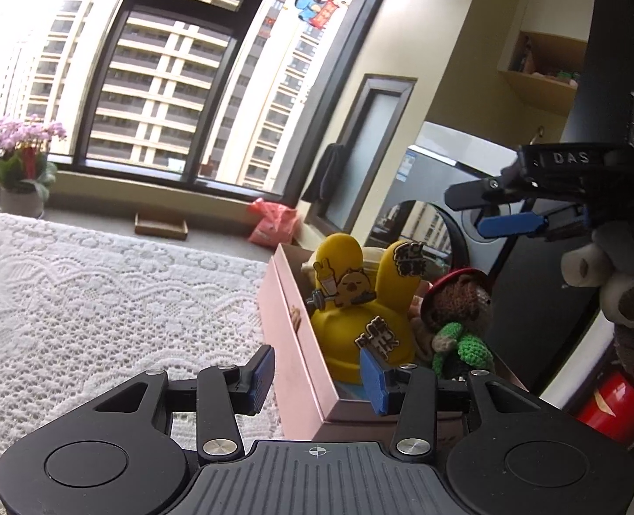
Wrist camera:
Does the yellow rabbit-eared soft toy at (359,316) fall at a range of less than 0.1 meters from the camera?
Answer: no
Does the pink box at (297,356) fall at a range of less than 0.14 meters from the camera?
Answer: no
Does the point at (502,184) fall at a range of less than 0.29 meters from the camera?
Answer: yes
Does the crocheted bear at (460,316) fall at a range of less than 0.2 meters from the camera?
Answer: no
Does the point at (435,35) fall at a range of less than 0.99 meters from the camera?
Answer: no
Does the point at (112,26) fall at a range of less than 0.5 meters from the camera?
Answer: no
